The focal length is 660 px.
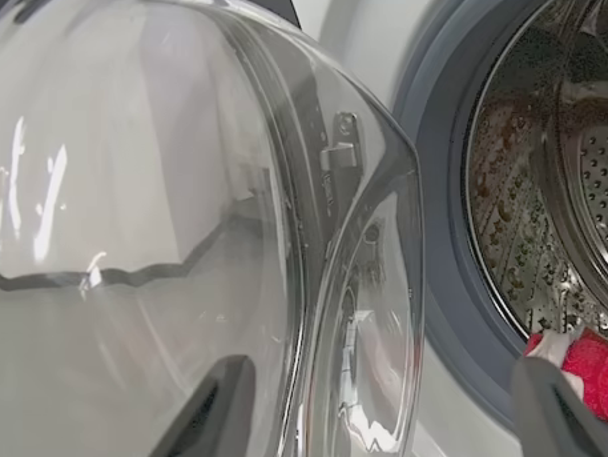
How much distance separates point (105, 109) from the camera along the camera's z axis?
0.216m

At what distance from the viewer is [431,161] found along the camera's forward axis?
0.470 meters

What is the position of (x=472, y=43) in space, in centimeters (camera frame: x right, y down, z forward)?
(11.1, -12.1, 42.5)

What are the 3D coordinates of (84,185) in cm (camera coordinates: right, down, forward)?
(-6.7, -1.3, 20.5)

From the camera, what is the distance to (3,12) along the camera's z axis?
0.200 meters

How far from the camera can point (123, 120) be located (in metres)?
0.219

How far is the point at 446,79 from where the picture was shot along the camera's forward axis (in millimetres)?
439

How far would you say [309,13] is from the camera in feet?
1.572

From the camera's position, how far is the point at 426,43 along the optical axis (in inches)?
16.68

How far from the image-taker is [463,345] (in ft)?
1.537

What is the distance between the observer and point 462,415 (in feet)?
1.579
